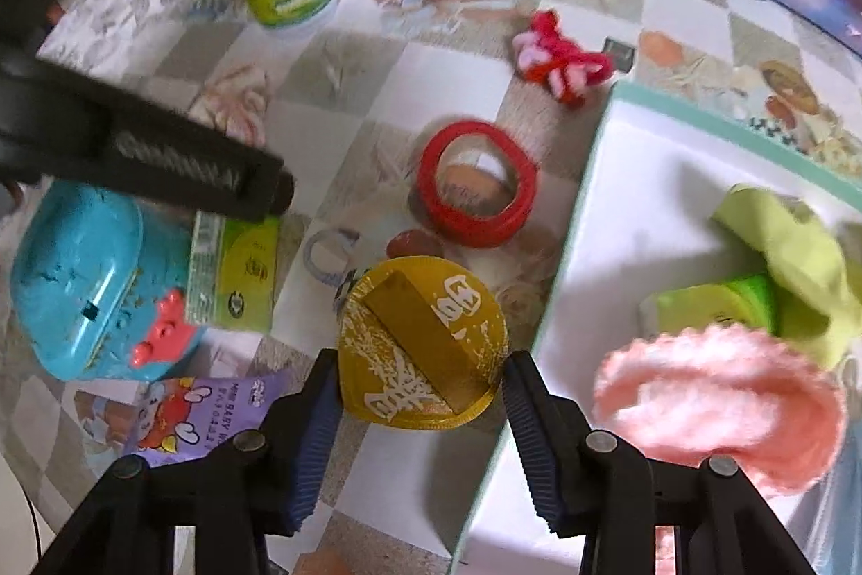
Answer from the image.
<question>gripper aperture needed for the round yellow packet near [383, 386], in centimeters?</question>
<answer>Best guess: 4.7 cm.</answer>
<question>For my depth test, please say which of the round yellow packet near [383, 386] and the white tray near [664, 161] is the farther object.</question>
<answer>It's the white tray.</answer>
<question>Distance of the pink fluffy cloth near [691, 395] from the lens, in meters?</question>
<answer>About 0.118 m.</answer>
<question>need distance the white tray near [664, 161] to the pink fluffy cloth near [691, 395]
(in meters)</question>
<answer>Best guess: 0.120 m.</answer>
